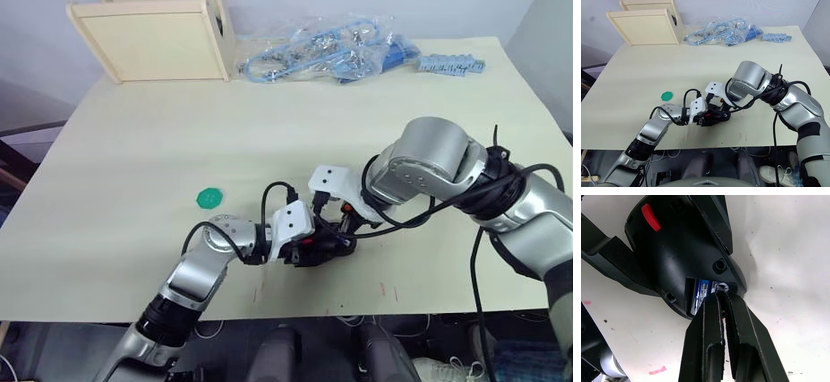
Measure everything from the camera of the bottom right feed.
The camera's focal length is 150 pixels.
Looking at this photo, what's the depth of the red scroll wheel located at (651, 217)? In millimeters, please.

99 mm

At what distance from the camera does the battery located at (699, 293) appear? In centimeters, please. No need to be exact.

11 cm

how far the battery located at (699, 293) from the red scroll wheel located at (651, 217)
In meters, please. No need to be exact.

0.06 m

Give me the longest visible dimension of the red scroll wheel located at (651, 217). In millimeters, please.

18 mm

